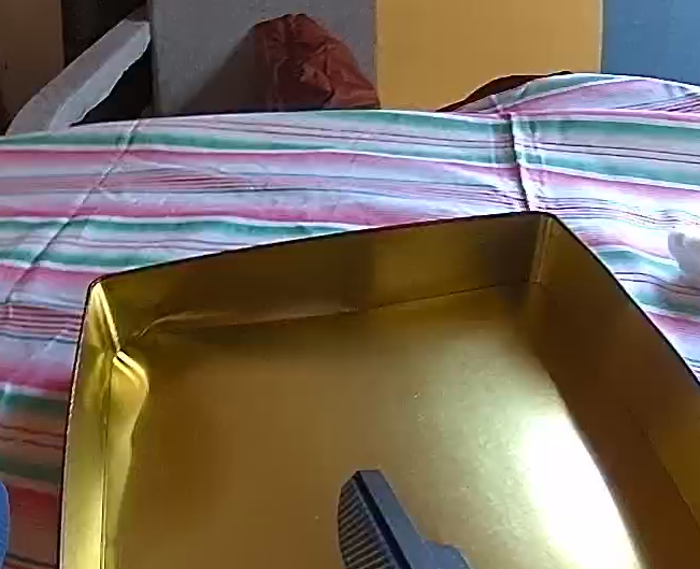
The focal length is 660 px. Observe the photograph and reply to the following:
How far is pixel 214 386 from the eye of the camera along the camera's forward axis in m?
0.341

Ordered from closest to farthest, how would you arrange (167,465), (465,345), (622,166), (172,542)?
(172,542) < (167,465) < (465,345) < (622,166)

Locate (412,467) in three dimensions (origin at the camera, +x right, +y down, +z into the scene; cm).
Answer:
(3.2, 8.5, 30.4)

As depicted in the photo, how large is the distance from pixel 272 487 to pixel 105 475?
0.079 m

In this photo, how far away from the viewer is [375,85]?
104.3 cm

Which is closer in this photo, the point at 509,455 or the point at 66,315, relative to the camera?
the point at 509,455

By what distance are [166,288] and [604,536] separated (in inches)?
10.24

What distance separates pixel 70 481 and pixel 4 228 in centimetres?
31.3

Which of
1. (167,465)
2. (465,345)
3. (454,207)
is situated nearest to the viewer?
(167,465)

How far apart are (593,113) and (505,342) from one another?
1.031ft

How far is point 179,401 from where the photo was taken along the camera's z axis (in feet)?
1.089

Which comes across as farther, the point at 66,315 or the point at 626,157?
the point at 626,157

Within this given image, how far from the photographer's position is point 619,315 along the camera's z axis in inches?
12.99

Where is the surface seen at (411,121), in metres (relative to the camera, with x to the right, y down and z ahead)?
(0.061, -0.148, 0.597)

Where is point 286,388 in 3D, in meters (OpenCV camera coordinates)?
(-0.032, 0.054, 0.342)

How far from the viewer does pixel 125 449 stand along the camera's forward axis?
11.96 inches

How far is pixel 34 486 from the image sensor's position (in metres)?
0.283

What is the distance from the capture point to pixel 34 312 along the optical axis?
389 millimetres

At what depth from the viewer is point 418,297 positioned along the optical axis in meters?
0.400

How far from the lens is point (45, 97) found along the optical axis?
74.9 centimetres

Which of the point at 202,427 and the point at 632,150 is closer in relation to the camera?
the point at 202,427

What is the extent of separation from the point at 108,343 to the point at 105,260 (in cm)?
11.3

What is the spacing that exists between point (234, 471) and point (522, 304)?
0.204 m
